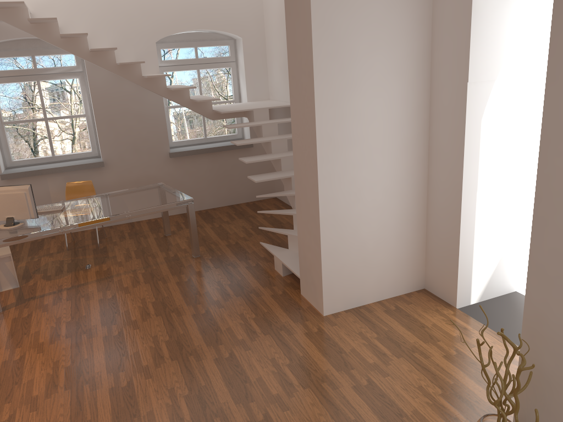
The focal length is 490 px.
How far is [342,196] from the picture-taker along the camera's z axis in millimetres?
4192

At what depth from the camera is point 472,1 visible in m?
3.66

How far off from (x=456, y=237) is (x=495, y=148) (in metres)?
0.82

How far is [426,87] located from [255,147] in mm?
4097

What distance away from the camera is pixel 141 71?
6.38m

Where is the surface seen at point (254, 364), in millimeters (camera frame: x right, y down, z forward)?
(-208, 1196, 3809)

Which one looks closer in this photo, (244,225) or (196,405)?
(196,405)

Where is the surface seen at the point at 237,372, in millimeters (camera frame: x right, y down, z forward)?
(-333, 1234, 3716)

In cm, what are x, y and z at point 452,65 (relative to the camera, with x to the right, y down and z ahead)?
(139, -118, 396)

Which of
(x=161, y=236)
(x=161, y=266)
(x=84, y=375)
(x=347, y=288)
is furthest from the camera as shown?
(x=161, y=236)

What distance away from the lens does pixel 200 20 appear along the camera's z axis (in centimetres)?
714

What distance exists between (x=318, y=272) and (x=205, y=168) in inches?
153

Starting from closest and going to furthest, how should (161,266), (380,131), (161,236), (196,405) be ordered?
(196,405)
(380,131)
(161,266)
(161,236)

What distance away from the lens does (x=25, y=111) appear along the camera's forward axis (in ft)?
27.6

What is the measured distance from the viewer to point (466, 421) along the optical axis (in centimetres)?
309

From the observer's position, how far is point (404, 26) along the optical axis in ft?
13.1

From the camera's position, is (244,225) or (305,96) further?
(244,225)

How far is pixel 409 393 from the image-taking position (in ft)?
11.1

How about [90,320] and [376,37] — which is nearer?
[376,37]

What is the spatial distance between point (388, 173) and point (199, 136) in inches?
239

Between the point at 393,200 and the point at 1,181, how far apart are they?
5.36m

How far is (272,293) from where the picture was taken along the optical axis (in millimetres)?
4929

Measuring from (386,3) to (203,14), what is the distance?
13.1ft
